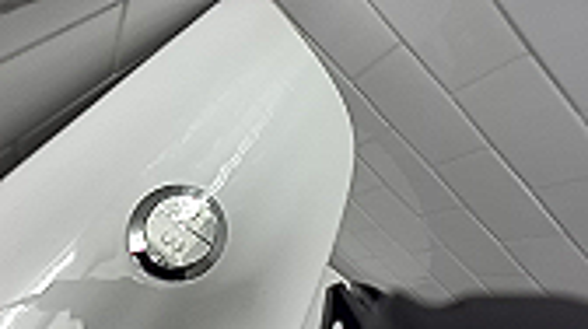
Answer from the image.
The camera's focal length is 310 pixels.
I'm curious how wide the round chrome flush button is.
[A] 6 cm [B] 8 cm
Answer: A
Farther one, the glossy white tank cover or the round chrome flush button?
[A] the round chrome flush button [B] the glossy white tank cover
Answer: B
